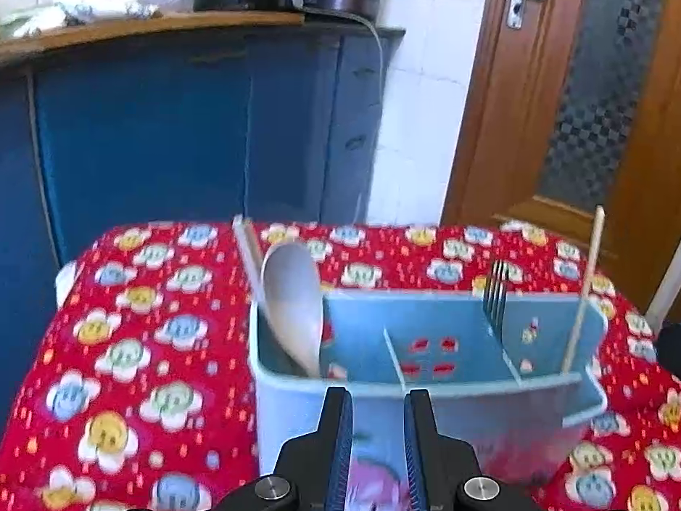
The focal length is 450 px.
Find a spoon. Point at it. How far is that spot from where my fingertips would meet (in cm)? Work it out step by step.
Where the fingertips would meet: pixel (381, 402), depth: about 13.1 cm
Spoon: pixel (291, 297), depth: about 19.7 cm
Forward = object depth - fingertip depth = 19.7 - 13.1 = 6.6 cm
Right of the fingertips: about -4.0 cm
Down from the fingertips: about -2.9 cm
Distance = sqrt(forward^2 + right^2 + down^2) = sqrt(6.6^2 + (-4.0)^2 + (-2.9)^2) = 8.2 cm
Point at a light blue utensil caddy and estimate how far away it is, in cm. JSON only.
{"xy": [545, 406], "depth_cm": 19.4}
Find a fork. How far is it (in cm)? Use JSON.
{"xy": [494, 297], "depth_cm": 21.9}
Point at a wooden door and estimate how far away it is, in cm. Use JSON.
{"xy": [610, 43], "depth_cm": 111.5}
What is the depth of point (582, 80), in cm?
120.9
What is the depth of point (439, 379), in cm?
24.9
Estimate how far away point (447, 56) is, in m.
1.344
